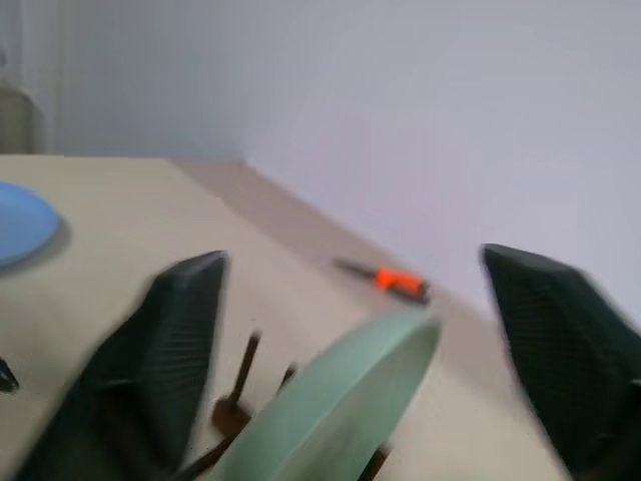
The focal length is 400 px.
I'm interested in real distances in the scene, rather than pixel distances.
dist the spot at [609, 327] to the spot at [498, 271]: 1.2 inches
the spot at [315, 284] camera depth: 21.7 inches
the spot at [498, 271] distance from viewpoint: 3.6 inches
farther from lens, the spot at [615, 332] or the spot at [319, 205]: the spot at [319, 205]
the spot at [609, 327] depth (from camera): 2.5 inches
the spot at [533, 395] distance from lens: 3.0 inches
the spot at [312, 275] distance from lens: 22.7 inches
